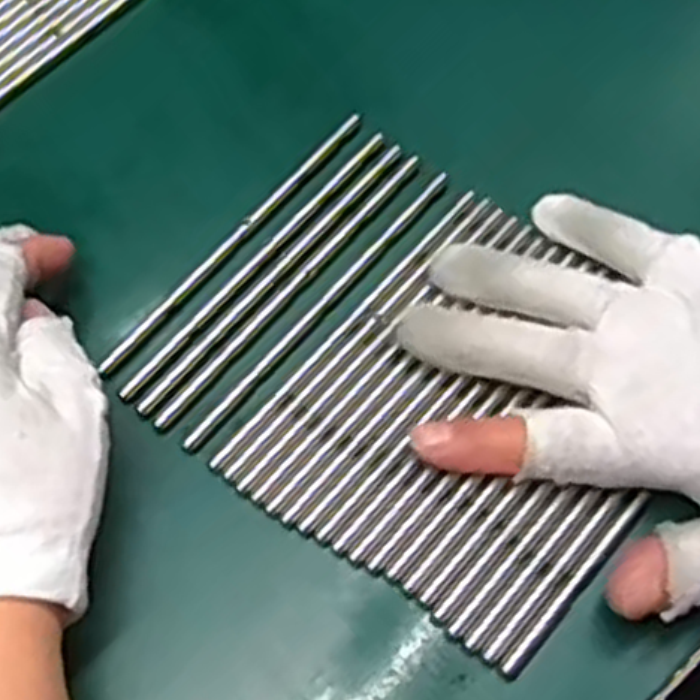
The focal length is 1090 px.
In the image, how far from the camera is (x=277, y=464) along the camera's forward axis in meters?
0.351

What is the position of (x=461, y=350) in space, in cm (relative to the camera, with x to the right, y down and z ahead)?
(3.5, 0.0, 35.2)

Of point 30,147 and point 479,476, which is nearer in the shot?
point 479,476

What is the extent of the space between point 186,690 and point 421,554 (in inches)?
3.24

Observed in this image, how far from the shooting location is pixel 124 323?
0.377 meters

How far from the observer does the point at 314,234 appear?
390mm

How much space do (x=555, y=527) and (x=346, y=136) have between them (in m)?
0.165

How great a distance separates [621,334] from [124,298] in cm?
16.8

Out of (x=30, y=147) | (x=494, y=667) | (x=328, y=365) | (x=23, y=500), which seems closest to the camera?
(x=23, y=500)

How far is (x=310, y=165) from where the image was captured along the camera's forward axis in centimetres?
40.6

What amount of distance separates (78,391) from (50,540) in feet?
0.150

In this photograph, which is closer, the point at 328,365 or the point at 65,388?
the point at 65,388

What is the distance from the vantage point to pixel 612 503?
337mm

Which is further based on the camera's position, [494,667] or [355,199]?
[355,199]

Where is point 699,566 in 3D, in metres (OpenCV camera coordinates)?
(0.097, 0.060, 0.311)

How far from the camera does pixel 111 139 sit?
0.417 m

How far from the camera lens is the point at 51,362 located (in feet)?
1.045

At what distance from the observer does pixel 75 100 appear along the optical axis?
0.426 m

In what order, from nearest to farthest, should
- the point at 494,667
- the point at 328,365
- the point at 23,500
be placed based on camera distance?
the point at 23,500 < the point at 494,667 < the point at 328,365

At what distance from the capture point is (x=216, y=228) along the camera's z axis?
396 mm

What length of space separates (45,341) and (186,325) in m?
0.063

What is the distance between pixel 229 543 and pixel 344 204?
13.2cm

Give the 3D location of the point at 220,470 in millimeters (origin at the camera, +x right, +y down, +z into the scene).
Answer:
(-42, 39, 351)
